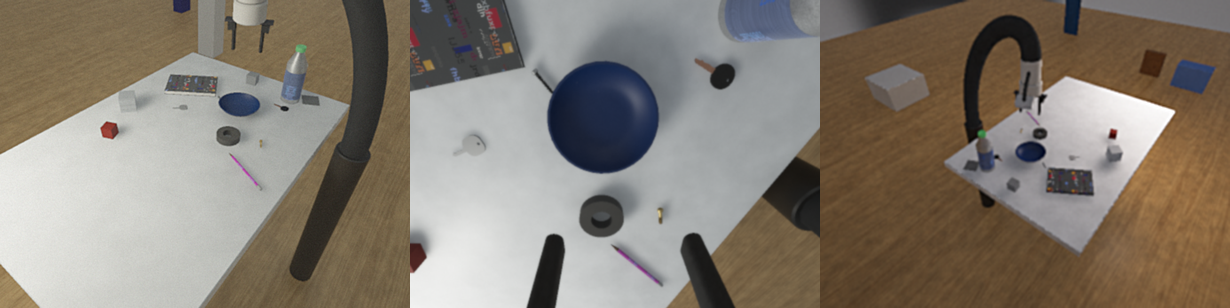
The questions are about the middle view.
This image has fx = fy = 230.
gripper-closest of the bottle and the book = bottle
